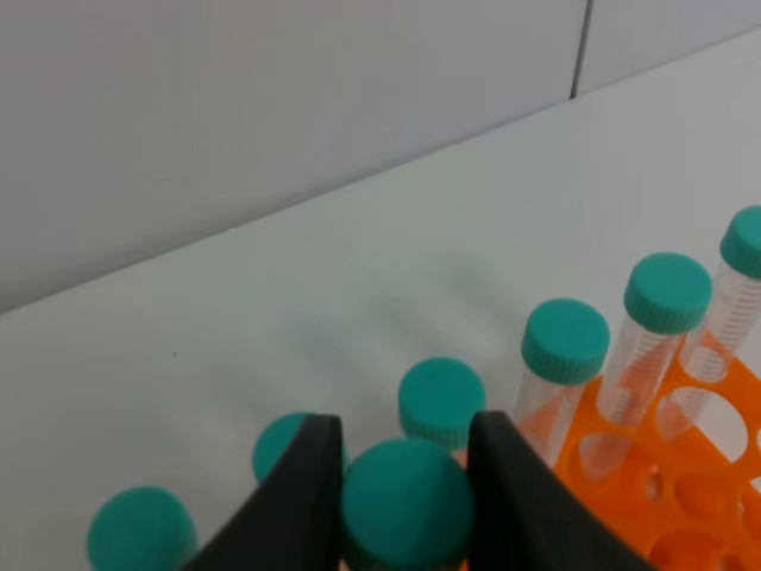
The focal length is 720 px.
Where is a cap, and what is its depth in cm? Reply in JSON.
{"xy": [408, 494], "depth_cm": 11.1}
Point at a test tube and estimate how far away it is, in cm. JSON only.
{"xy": [566, 336], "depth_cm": 17.7}
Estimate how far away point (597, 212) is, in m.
0.375
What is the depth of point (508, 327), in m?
0.323
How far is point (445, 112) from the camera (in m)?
0.400
